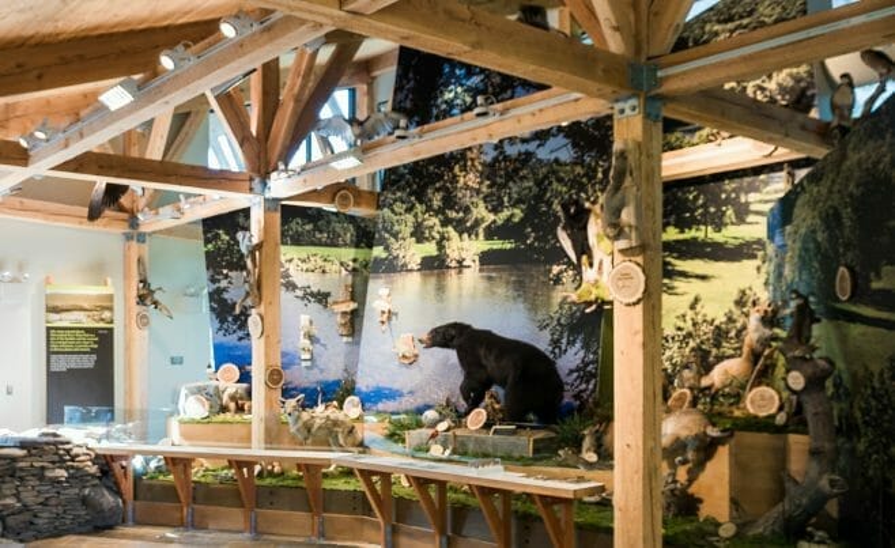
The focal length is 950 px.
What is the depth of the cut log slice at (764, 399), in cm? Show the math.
Opposite edges: (744, 401), (781, 401)
Real span ≈ 26.8 cm
Span in the image = 781 - 744 = 37 px
Depth = focal length × real span / span in the image = 950 × 26.8 / 37 = 688.1 cm
